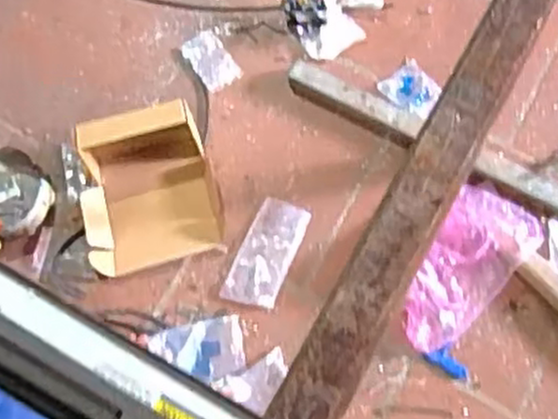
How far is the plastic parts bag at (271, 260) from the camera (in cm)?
126.2
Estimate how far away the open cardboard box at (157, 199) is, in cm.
124.1
